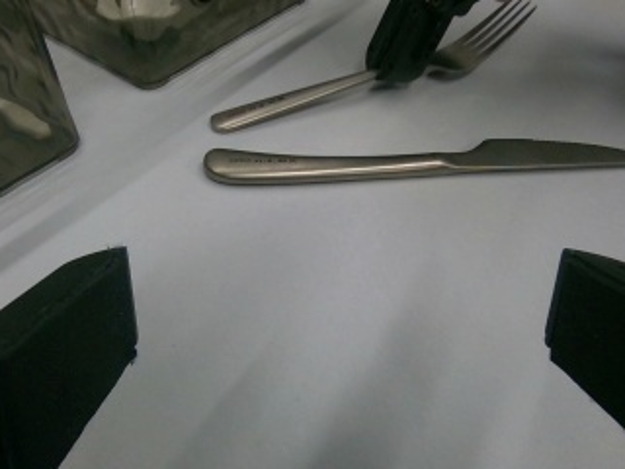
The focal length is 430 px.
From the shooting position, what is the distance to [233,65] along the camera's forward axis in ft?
0.782

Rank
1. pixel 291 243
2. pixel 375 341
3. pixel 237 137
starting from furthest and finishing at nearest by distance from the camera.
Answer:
1. pixel 237 137
2. pixel 291 243
3. pixel 375 341

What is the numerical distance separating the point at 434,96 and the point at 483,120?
0.100ft

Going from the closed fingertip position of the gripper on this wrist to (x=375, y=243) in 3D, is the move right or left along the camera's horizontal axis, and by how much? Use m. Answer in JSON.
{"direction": "right", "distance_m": 0.019}

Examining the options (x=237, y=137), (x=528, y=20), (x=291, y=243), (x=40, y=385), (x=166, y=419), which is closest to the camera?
(x=40, y=385)

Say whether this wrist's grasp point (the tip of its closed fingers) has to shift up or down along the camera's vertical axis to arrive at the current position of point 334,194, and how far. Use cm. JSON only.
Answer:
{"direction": "up", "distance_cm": 2.5}

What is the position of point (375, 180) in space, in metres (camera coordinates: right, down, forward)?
(0.029, -0.025, 0.197)

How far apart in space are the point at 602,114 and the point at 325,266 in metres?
0.208

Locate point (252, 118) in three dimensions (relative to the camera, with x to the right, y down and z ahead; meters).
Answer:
(-0.029, -0.057, 0.208)

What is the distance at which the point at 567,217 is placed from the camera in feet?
0.649

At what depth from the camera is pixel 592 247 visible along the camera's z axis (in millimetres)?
189

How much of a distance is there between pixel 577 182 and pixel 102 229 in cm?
22.1

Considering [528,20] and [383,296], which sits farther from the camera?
[528,20]

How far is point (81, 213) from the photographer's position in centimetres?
16.5

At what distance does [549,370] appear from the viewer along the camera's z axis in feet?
0.494

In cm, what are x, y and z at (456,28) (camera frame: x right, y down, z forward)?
(9.9, -14.2, 29.4)

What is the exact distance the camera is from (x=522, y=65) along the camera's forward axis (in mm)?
278

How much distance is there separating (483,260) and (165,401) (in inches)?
5.18

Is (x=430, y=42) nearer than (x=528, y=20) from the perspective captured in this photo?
Yes

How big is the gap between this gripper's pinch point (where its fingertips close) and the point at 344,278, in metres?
0.050

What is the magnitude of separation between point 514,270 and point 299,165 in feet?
0.331

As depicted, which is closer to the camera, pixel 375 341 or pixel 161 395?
pixel 161 395

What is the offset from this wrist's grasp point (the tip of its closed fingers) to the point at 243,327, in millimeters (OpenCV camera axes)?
(-31, 24, 31)

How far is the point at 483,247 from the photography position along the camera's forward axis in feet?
0.593

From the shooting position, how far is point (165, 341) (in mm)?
139

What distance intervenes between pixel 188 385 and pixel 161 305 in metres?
0.030

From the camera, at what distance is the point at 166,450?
120 mm
